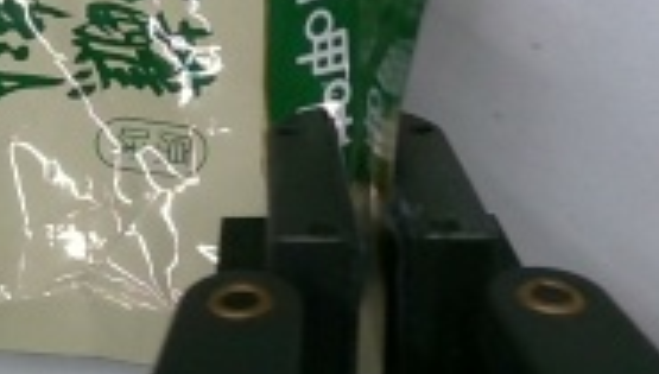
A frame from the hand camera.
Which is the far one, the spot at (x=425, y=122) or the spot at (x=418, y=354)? The spot at (x=425, y=122)
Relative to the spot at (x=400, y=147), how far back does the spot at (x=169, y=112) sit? 3.2 centimeters
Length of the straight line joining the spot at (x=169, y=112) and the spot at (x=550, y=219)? 6.0 centimeters
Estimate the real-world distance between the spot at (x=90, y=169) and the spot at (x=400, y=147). 5.4 centimeters
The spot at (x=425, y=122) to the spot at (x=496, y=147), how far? 2.0 centimeters
